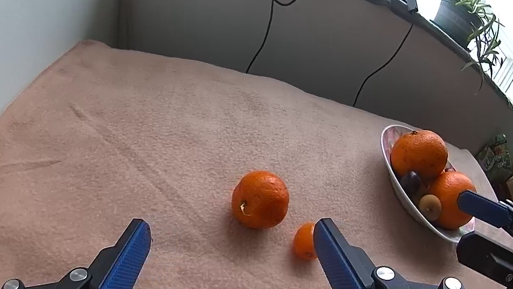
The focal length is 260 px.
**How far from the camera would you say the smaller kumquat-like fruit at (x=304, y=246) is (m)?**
0.161 meters

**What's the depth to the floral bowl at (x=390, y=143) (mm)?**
274 millimeters

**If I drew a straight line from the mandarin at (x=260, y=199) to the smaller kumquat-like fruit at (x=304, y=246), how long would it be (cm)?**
4.5 centimeters

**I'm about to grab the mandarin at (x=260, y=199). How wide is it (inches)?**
1.5 inches

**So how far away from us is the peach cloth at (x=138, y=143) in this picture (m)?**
0.203 meters

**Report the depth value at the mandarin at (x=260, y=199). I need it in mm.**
162 millimeters

